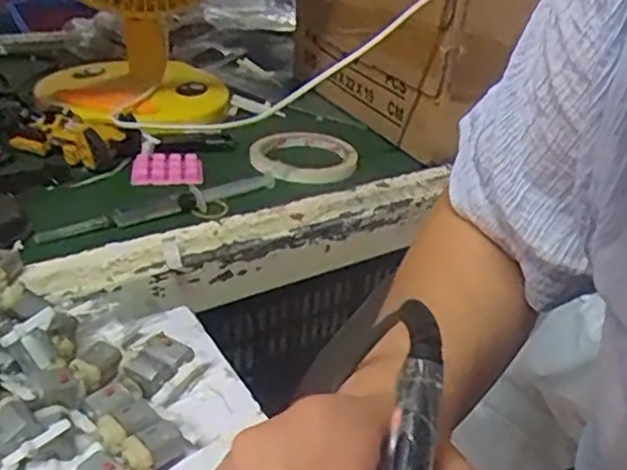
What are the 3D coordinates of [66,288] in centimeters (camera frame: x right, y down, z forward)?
(-15.5, 3.4, 44.1)

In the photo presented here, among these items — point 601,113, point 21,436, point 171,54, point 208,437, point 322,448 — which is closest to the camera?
point 322,448

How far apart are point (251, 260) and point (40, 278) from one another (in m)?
0.141

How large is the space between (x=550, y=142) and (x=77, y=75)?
1.925 ft

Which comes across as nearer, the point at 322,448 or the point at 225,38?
the point at 322,448

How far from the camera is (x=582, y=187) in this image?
10.91 inches

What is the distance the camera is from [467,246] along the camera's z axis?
1.256ft

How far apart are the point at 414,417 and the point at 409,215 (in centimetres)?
38.5

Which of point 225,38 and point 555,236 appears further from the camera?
point 225,38

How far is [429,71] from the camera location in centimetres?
61.7

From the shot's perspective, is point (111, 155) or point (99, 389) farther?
point (111, 155)

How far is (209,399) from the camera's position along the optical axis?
385 millimetres

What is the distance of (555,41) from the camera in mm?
300

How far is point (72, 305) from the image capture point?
435mm

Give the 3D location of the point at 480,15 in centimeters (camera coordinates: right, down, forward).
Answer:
(14.5, -19.1, 59.1)

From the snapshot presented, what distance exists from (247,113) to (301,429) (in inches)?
23.78

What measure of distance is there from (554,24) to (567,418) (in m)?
0.525

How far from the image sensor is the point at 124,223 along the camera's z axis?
20.88 inches

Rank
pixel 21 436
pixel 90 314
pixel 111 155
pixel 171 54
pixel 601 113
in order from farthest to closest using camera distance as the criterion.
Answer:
1. pixel 171 54
2. pixel 111 155
3. pixel 90 314
4. pixel 21 436
5. pixel 601 113

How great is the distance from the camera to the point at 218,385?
394 mm

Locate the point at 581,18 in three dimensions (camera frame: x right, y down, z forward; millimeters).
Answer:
(113, -91, 282)

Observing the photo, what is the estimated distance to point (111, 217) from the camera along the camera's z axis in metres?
0.527

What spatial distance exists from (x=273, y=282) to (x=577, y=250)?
252mm
